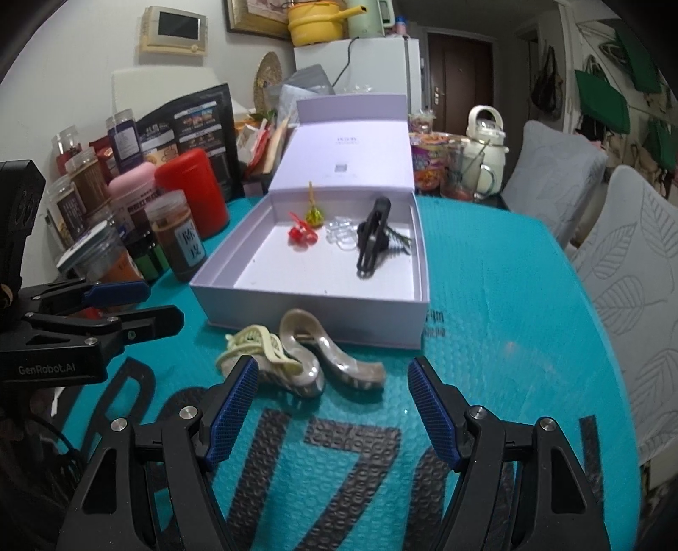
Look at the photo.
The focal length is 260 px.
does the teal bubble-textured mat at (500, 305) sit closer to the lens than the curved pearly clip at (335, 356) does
no

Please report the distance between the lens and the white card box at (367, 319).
approximately 0.206 meters

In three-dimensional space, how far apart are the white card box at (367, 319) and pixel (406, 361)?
approximately 0.052 meters

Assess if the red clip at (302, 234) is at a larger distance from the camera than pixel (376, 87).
no

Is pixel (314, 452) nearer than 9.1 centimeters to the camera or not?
no

